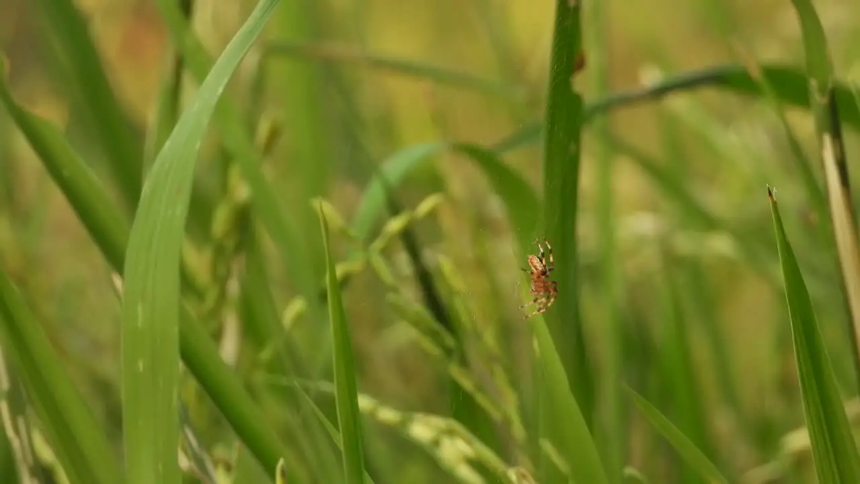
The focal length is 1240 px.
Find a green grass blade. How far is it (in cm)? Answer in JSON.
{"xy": [475, 153], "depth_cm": 25.0}
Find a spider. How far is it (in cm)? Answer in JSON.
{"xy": [541, 280], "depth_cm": 24.9}
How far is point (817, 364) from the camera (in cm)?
22.6
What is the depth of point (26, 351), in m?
0.230
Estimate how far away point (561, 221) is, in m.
0.238
